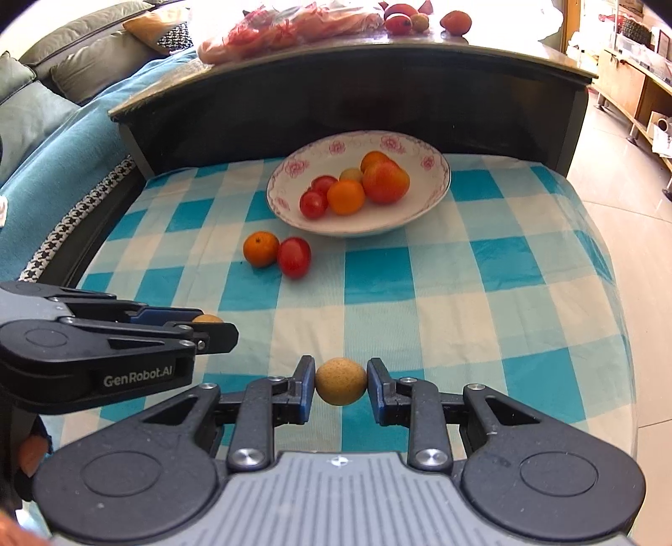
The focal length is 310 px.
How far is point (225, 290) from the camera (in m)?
0.274
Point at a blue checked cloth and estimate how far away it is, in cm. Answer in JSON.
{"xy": [498, 290], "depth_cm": 22.5}
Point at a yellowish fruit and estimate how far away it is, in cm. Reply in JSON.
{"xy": [339, 378], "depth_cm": 13.2}
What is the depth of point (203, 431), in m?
0.069
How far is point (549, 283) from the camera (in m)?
0.215
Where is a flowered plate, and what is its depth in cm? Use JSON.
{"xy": [332, 154], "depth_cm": 35.0}
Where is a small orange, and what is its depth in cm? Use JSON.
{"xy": [260, 247], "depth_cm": 26.8}
